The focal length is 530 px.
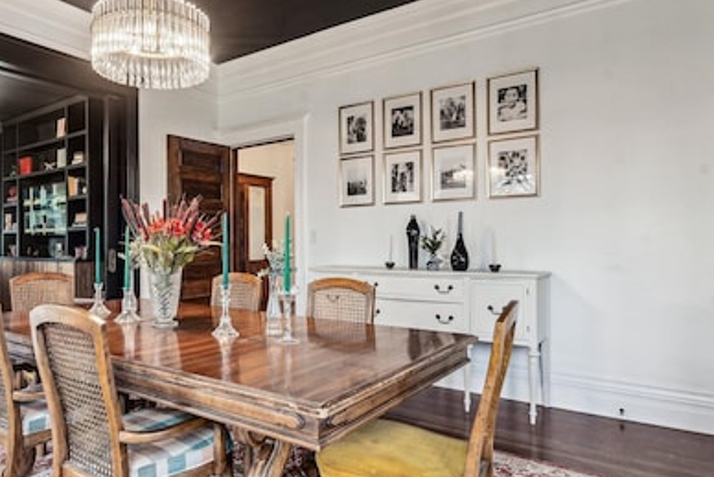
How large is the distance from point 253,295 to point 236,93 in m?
2.91

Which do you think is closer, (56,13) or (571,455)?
(571,455)

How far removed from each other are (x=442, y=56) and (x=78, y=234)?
13.1 feet

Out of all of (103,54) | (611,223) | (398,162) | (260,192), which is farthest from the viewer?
(260,192)

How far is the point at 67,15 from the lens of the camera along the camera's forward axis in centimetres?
377

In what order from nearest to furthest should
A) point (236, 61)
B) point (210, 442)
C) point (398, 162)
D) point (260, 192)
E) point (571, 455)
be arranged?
point (210, 442)
point (571, 455)
point (398, 162)
point (236, 61)
point (260, 192)

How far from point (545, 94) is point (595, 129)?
398mm

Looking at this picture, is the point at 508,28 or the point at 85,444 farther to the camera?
the point at 508,28

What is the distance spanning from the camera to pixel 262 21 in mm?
4215

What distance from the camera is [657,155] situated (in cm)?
349

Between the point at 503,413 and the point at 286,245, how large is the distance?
242cm

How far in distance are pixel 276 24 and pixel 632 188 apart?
9.43ft

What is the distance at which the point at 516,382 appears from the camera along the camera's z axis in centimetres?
389

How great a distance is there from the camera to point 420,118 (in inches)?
167

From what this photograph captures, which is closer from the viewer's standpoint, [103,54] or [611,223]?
[103,54]

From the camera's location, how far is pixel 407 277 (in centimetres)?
380

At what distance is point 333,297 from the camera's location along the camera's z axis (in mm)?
2789

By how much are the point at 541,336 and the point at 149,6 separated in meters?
3.04

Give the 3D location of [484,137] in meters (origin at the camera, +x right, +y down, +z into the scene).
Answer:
(0.89, -0.74, 3.99)

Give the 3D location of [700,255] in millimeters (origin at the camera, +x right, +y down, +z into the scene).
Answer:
(1926, 85, 3400)

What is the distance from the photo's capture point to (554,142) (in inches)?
149

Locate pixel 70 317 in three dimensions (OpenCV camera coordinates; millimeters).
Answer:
(-813, 226, 1393)

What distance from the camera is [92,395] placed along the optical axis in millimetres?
1467
